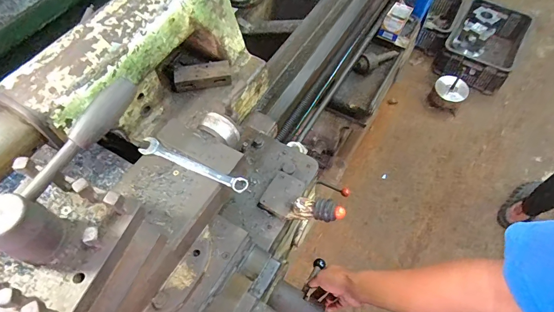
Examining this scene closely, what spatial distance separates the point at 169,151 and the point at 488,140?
161.8 cm

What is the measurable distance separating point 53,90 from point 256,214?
0.358 meters

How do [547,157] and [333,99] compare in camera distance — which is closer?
[333,99]

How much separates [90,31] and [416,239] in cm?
139.7

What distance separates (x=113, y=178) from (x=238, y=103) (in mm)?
281

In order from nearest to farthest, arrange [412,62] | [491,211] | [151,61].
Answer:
1. [151,61]
2. [491,211]
3. [412,62]

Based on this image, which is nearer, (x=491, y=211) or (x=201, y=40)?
(x=201, y=40)

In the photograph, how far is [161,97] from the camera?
2.245 ft

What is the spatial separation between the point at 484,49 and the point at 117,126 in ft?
6.124

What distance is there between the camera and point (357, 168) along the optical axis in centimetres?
164.0

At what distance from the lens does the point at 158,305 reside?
1.569 ft

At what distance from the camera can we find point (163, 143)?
55.6 cm

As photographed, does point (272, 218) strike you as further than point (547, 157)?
No

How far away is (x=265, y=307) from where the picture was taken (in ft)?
1.767

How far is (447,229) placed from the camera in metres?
1.502

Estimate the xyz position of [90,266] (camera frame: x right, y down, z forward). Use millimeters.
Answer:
(-182, 108, 348)

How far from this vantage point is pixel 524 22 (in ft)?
6.155

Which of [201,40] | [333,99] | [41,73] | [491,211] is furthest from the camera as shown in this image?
[491,211]

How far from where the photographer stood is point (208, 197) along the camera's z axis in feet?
1.682

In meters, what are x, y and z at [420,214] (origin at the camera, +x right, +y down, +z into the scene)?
(0.625, 0.252, 1.548)

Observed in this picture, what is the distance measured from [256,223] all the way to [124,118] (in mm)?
293

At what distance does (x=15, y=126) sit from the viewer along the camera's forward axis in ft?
1.553

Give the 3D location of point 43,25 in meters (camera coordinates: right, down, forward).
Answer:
(-1.195, -0.669, 1.824)
